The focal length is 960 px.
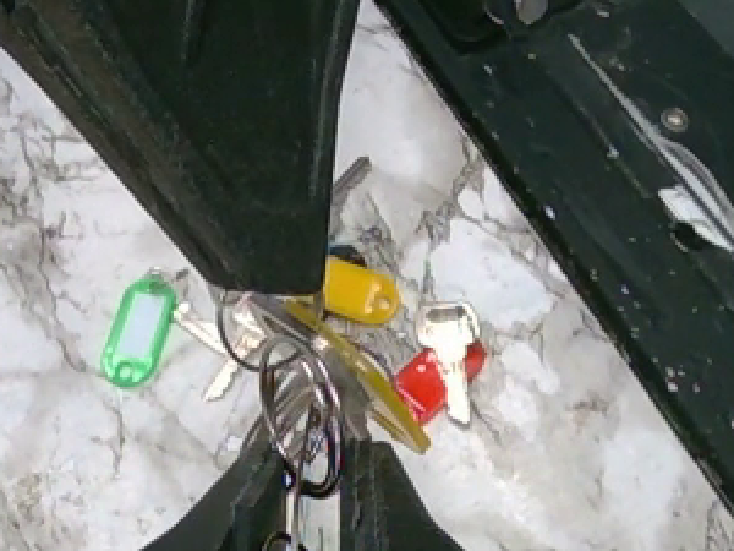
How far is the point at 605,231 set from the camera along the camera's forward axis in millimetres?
408

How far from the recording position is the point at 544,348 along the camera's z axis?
1.243 ft

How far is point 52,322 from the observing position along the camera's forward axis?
396 mm

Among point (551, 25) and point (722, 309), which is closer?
point (722, 309)

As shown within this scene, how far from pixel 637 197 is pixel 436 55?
0.119 metres

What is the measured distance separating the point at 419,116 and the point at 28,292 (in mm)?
190

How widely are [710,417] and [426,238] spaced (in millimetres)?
135

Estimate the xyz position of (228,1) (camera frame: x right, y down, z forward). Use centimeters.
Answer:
(-1.8, -3.5, 12.6)

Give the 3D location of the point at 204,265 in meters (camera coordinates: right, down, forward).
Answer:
(-0.023, -0.001, 0.135)

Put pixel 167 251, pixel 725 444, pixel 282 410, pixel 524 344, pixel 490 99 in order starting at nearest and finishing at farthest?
pixel 282 410, pixel 725 444, pixel 524 344, pixel 167 251, pixel 490 99

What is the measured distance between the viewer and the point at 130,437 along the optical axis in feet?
1.203

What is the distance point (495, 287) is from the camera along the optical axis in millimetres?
395

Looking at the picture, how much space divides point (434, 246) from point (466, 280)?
0.021 metres

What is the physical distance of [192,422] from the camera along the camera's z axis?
36.9cm

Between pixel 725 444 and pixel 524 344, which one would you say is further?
pixel 524 344

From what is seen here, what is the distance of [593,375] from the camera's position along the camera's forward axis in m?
0.371

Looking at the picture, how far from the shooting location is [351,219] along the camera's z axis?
417 mm

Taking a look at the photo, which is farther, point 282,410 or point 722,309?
point 722,309

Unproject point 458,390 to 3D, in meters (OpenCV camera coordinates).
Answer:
(0.035, 0.045, 0.368)

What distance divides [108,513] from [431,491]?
12.0 centimetres

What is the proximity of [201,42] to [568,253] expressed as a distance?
0.300m

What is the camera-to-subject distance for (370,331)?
15.23 inches

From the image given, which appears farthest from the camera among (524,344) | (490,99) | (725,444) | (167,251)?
(490,99)
